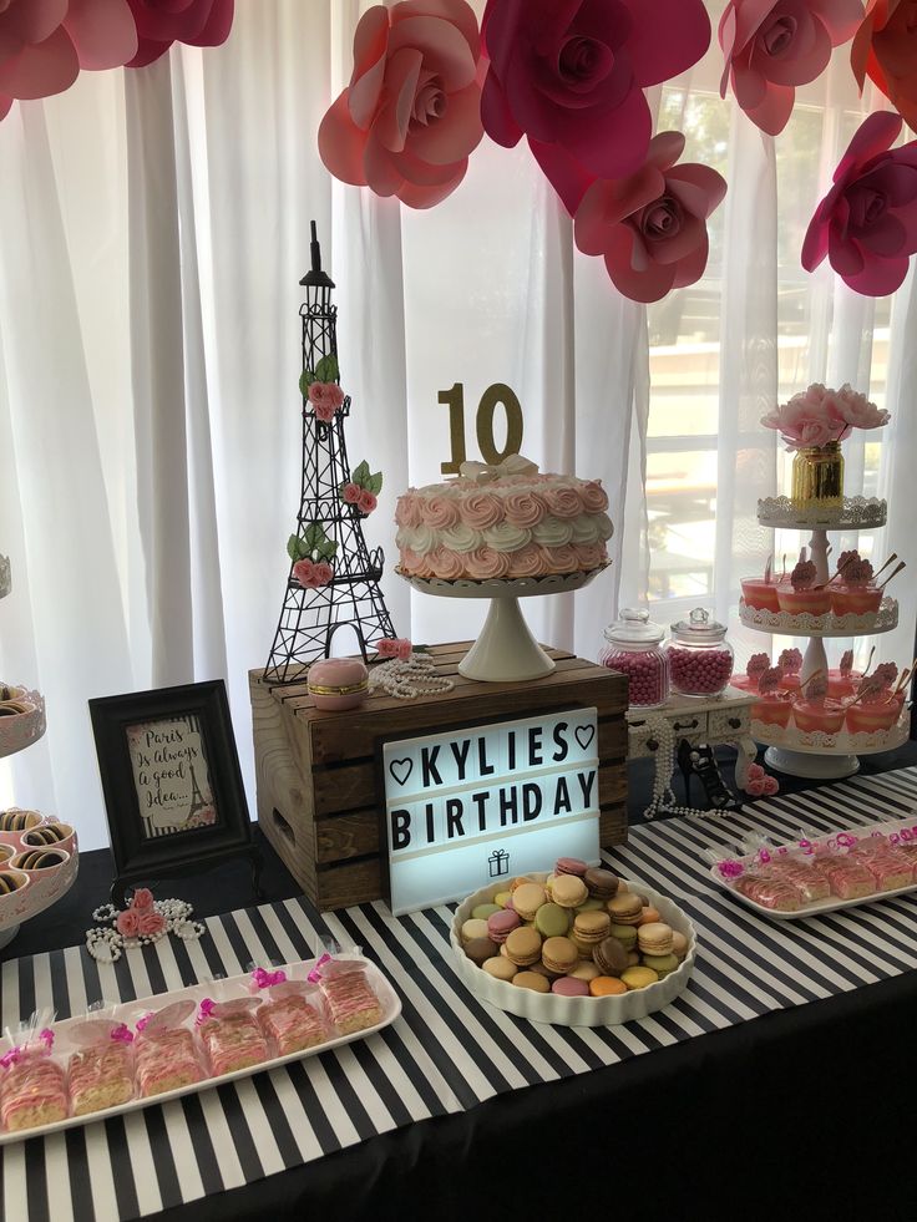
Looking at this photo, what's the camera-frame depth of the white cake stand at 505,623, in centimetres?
~197.3 cm.

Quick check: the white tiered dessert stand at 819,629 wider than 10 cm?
Yep.

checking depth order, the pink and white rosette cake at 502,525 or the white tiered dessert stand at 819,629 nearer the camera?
The pink and white rosette cake.

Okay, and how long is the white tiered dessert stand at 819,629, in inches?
~15.9 in.

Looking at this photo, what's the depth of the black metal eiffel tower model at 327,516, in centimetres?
~206.1 cm.

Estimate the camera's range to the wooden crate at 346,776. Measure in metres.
~1.836 m.

